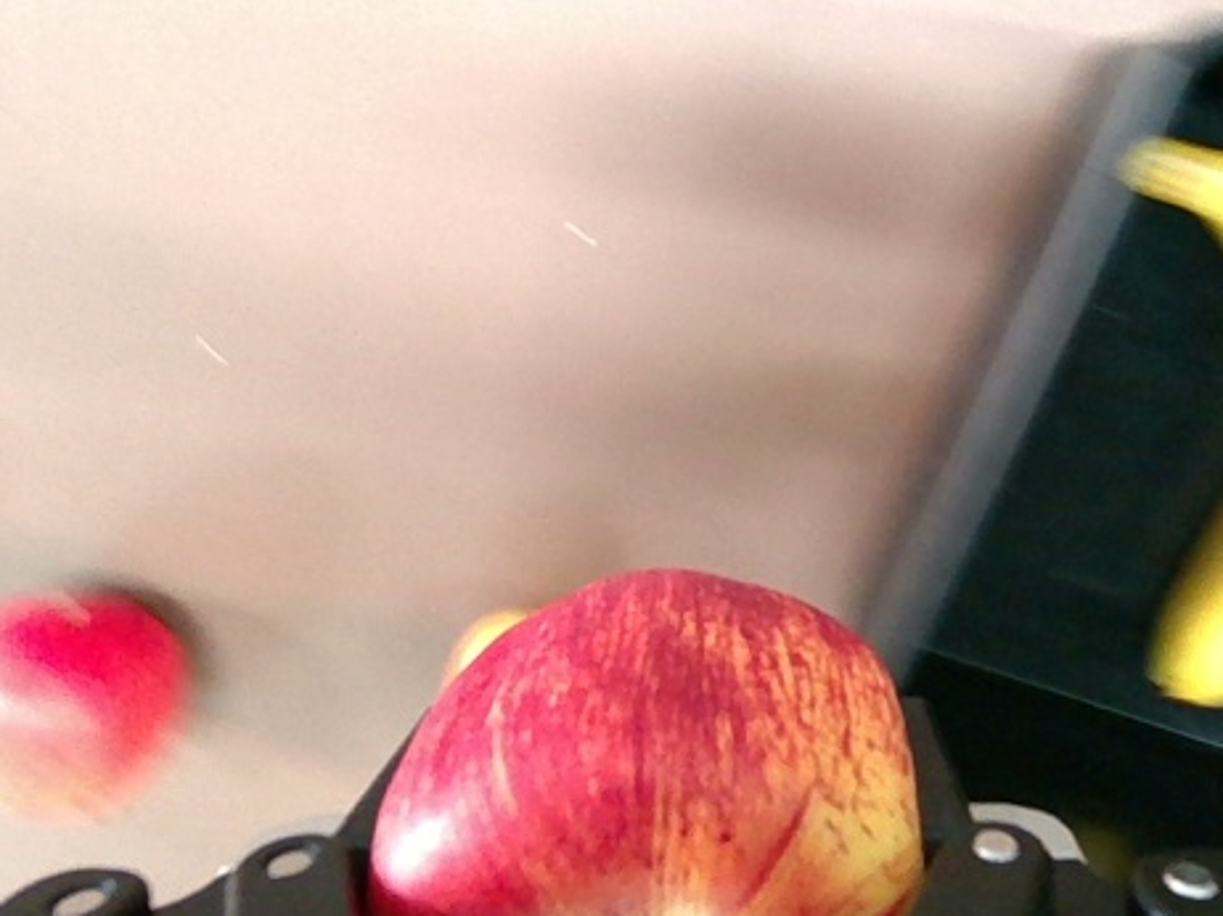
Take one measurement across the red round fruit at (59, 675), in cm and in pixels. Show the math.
True size ≈ 8.3 cm
Opposite edges: (49, 593), (77, 819)
Apparent size = √((77 − 49)² + (819 − 593)²) = 228 px
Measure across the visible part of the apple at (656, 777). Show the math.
True size ≈ 5.9 cm
Opposite edges: (393, 777), (914, 777)
Apparent size = 914 − 393 = 521 px
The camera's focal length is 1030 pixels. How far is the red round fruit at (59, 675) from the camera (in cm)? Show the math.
Depth = focal length × true size / apparent size = 1030 × 8.3 / 228 = 37.5 cm
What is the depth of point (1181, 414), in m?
0.337
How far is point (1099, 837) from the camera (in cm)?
32.3
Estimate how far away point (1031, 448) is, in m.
0.346
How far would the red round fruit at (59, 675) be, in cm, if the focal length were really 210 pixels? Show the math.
Depth = focal length × true size / apparent size = 210 × 8.3 / 228 = 7.6 cm
